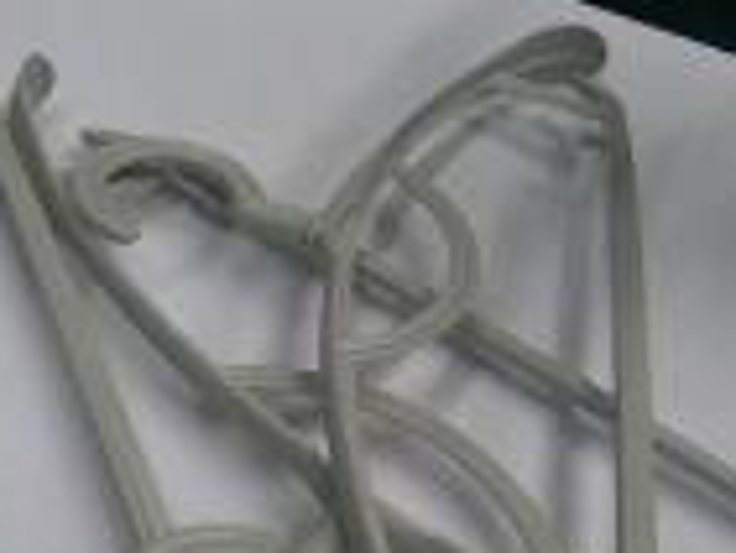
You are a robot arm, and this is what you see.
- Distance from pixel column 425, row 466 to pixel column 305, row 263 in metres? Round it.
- ~0.10 m
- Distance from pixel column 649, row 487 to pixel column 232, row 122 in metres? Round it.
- ~0.22 m
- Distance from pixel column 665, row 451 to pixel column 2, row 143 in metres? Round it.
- ~0.24 m
